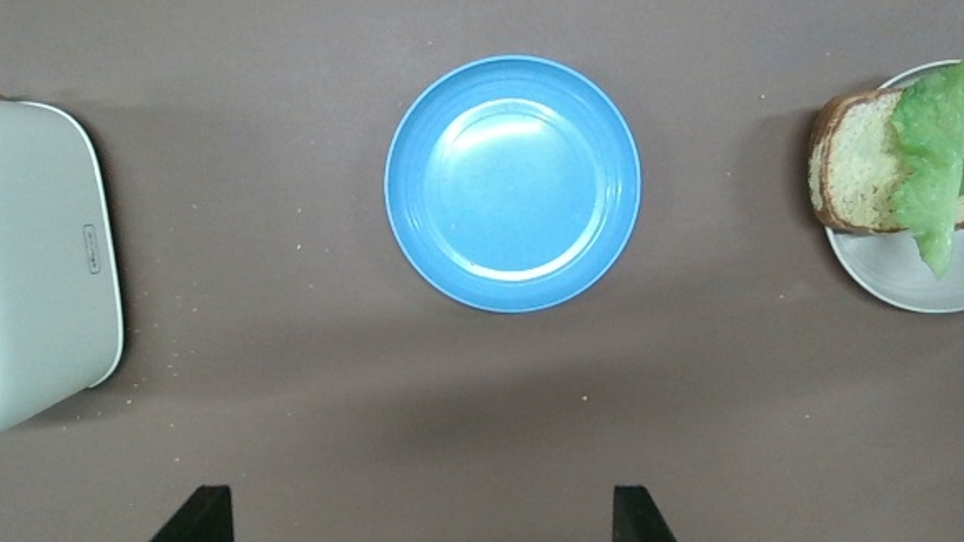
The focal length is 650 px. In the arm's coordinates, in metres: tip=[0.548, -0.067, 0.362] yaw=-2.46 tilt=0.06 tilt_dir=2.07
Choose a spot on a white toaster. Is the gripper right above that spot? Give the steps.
White toaster: pixel (25, 323)
Spot straight below the gripper: (458, 265)
Gap right in the image: about -0.275 m
Gap up in the image: about -0.014 m
Image right, in the arm's axes = (cos(yaw), sin(yaw)) = (cos(-2.46), sin(-2.46)) = (-0.777, -0.630)
Image up, in the arm's axes = (-sin(yaw), cos(yaw)) = (0.630, -0.777)
Move = gap right * image right + gap up * image up = -0.275 * (-0.777, -0.630) + (-0.014) * (0.630, -0.777) = (0.205, 0.184) m
New position = tip + move = (0.548, -0.067) + (0.205, 0.184) = (0.753, 0.117) m
Length of the move = sqrt(0.205^2 + 0.184^2) = 0.275 m
Lined up (within 0.02 m)? 0.275 >= 0.02, so no
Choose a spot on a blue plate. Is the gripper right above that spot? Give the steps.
Blue plate: pixel (514, 168)
Spot straight below the gripper: (458, 265)
Gap right in the image: about 0.045 m
Gap up in the image: about 0.077 m
Image right, in the arm's axes = (cos(yaw), sin(yaw)) = (cos(-2.46), sin(-2.46)) = (-0.777, -0.630)
Image up, in the arm's axes = (-sin(yaw), cos(yaw)) = (0.630, -0.777)
Move = gap right * image right + gap up * image up = 0.045 * (-0.777, -0.630) + 0.077 * (0.630, -0.777) = (0.014, -0.088) m
New position = tip + move = (0.548, -0.067) + (0.014, -0.088) = (0.562, -0.155) m
Length of the move = sqrt(0.014^2 + (-0.088)^2) = 0.089 m
Lined up (within 0.02 m)? 0.089 >= 0.02, so no
